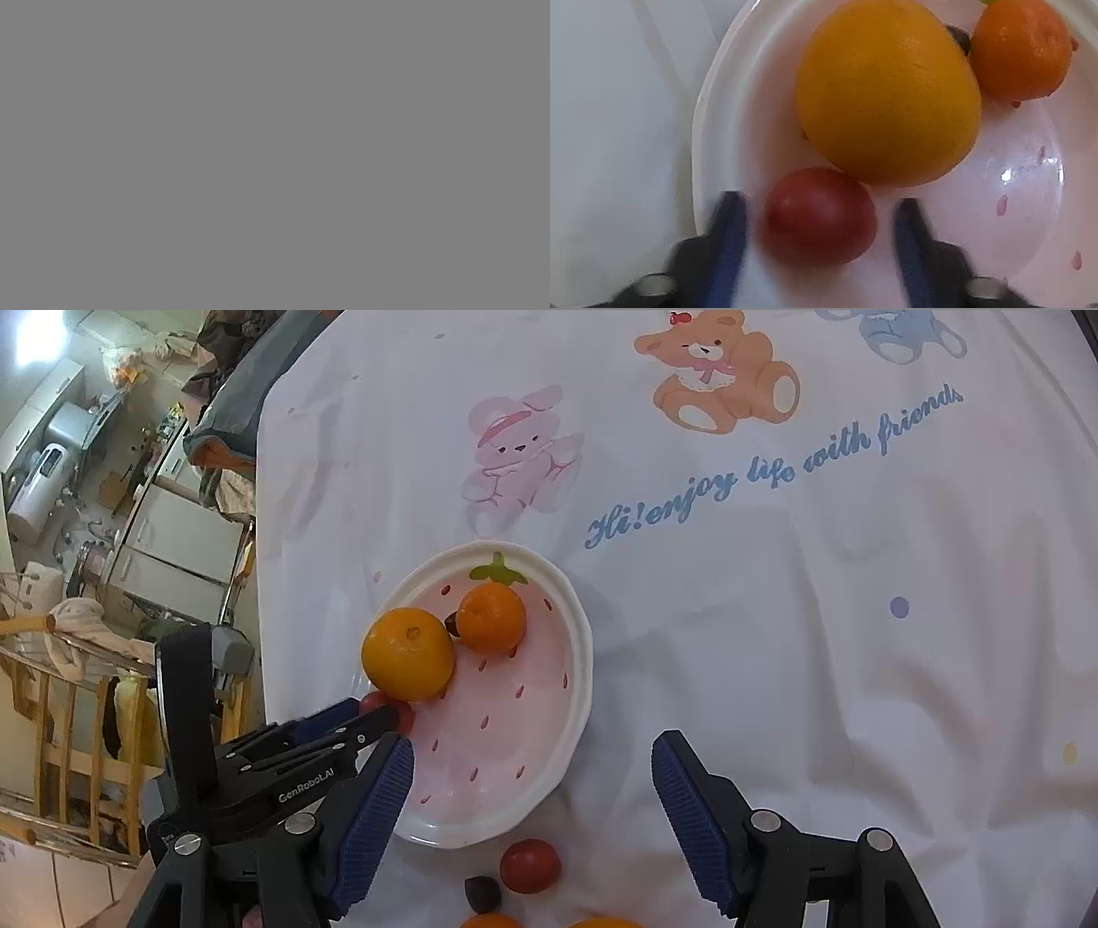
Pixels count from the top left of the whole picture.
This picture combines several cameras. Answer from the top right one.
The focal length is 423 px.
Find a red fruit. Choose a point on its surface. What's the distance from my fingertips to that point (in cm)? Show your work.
Where the fingertips would meet: at (817, 211), depth ≈ 13.1 cm
Red fruit: at (820, 227), depth ≈ 12.0 cm
Forward = object depth - fingertip depth = 12.0 - 13.1 = -1.1 cm
Right of the fingertips ≈ 0.1 cm
Down from the fingertips ≈ 0.2 cm
Distance = √(forward² + right² + down²) = √((-1.1)² + 0.1² + 0.2²) = 1.1 cm
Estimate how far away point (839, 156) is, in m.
0.128
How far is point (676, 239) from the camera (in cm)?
12.8
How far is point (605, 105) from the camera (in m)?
0.139
